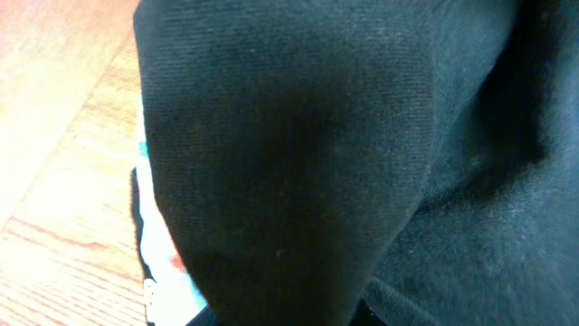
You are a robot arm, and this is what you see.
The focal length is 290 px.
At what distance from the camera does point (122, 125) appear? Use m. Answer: 0.300 m
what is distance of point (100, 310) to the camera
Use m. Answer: 0.249 m
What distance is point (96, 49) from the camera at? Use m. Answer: 0.323 m
